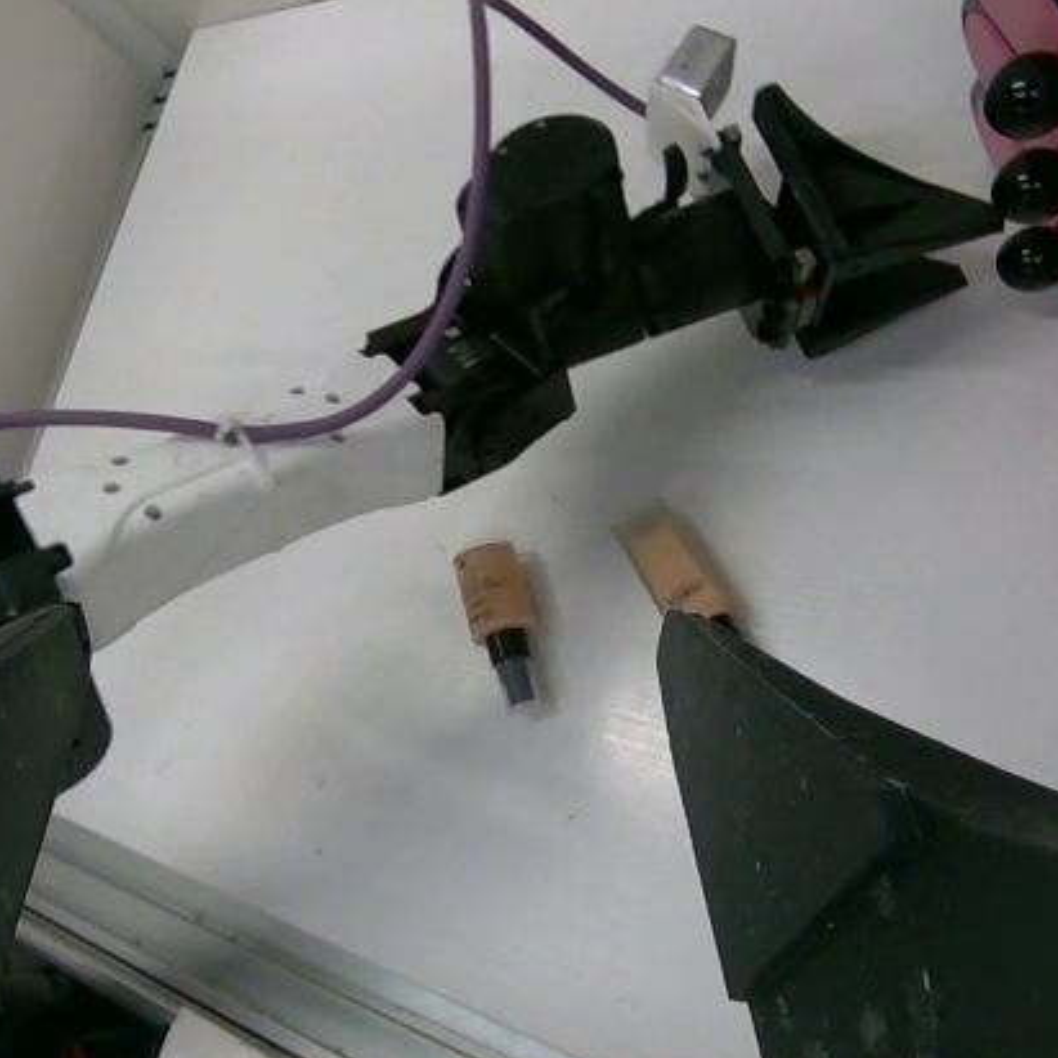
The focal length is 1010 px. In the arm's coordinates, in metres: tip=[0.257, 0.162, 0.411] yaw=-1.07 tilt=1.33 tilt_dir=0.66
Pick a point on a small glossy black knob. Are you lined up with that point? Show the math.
Small glossy black knob: pixel (1033, 93)
Going straight down, the gripper lands at: (862, 849)
Error right in the image ≈ 0.127 m
Error up in the image ≈ 0.239 m
Image right, in the arm's axes = (cos(yaw), sin(yaw)) = (cos(-1.07), sin(-1.07)) = (0.480, -0.877)
Image up, in the arm's axes = (-sin(yaw), cos(yaw)) = (0.877, 0.480)
Move = error right × image right + error up × image up = 0.127 × (0.480, -0.877) + 0.239 × (0.877, 0.480) = (0.271, 0.003) m
New position = tip + move = (0.257, 0.162) + (0.271, 0.003) = (0.528, 0.165) m
Distance to move = √(0.271² + 0.003²) = 0.271 m
Lined up (within 0.02 m)? 0.271 ≥ 0.02, so no
